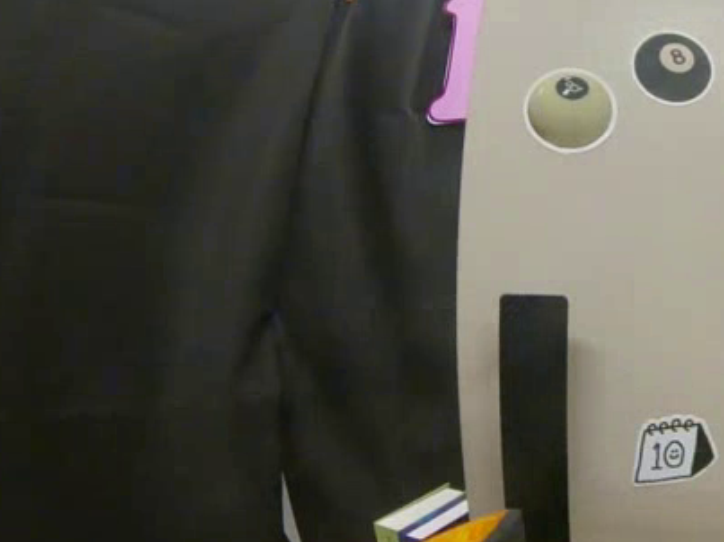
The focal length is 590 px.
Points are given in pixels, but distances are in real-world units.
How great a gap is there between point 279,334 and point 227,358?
0.11 m

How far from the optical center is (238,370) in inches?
40.15

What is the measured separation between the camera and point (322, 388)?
1.03 m

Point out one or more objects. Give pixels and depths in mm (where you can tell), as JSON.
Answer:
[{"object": "beige ball", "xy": [570, 110]}, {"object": "tall black handle", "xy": [534, 428]}, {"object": "small box", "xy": [421, 517], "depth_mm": 630}, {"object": "black eight ball", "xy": [672, 67]}, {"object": "calendar sticker", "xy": [672, 451]}]

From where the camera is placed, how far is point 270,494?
1019 millimetres

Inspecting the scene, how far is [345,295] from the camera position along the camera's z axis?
997mm

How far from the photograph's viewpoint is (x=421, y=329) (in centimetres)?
91.4

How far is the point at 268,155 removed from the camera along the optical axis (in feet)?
3.48

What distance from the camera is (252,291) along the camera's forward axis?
3.420 ft

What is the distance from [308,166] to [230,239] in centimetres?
20.5

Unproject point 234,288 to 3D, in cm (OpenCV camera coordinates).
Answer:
(-23.1, 3.0, 102.5)

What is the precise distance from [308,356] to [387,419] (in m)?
0.19

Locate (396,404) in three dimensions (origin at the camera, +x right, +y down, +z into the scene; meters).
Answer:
(0.045, 0.241, 0.939)

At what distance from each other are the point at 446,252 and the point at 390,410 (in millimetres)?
304

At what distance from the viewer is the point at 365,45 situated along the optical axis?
1.06 metres
